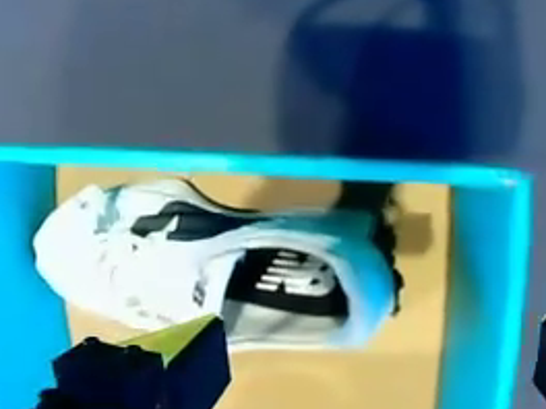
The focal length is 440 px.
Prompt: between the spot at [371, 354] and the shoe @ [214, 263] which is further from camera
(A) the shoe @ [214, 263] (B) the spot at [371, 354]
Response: B

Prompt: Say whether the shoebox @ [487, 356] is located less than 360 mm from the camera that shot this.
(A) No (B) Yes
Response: B

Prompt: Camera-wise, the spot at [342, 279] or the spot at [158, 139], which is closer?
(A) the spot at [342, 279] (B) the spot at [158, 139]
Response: A

